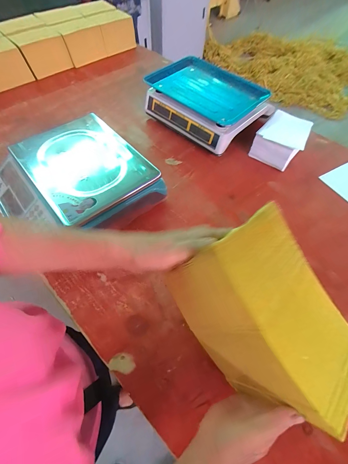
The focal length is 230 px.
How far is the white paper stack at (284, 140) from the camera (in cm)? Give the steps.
Endpoints: (290, 114), (270, 166)
Actual size ≈ 16.7 cm
Apparent size = √((290 − 270)² + (166 − 114)²) = 56 px
Distance = focal length × actual size / apparent size = 230 × 16.7 / 56 = 68.6 cm
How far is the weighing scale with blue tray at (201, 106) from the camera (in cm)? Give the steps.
Endpoints: (144, 77), (274, 108)
Actual size ≈ 43.8 cm
Apparent size = √((274 − 144)² + (108 − 77)²) = 134 px
Distance = focal length × actual size / apparent size = 230 × 43.8 / 134 = 75.2 cm
